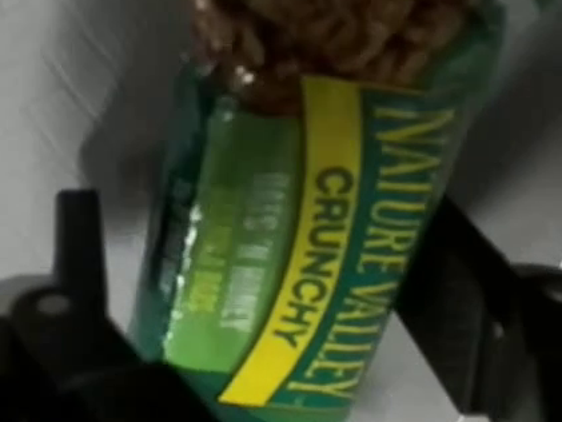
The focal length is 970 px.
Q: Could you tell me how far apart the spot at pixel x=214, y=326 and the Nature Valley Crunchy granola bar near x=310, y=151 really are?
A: 0.032 meters.
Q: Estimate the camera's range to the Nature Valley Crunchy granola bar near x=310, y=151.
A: 0.135 meters.
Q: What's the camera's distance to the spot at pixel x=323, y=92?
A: 0.131 meters.
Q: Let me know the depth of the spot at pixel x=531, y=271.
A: 0.140 meters.
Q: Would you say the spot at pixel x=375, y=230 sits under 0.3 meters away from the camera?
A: Yes.
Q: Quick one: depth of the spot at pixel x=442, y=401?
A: 0.215 meters.
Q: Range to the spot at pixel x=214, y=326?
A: 0.149 meters.
